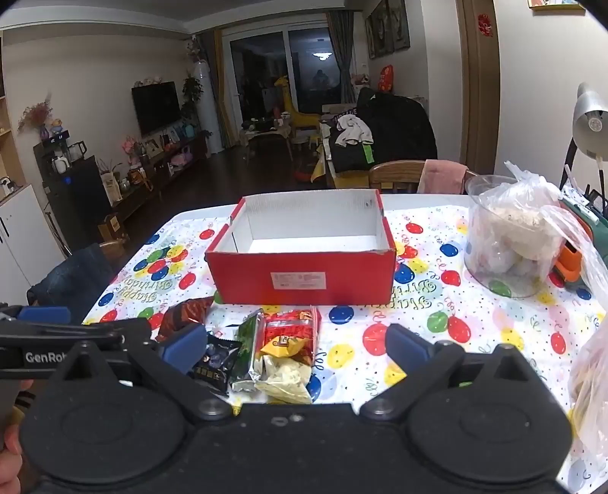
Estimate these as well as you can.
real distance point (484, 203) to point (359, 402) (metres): 0.38
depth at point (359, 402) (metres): 0.31
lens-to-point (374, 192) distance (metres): 0.54
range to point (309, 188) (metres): 2.67
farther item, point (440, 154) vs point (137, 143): point (137, 143)
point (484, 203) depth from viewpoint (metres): 0.40
